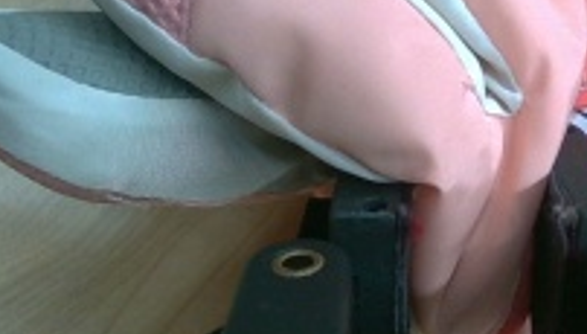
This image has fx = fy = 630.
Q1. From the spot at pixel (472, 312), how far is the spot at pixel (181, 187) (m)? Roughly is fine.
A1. Approx. 0.04 m

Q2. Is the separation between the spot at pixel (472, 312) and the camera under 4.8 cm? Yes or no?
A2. No

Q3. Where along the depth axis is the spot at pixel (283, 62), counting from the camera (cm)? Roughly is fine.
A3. Approx. 8 cm

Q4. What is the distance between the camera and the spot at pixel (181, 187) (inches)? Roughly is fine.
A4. Approx. 3 in

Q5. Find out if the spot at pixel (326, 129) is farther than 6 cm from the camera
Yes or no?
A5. Yes

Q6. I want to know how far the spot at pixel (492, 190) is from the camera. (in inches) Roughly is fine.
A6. Approx. 3 in

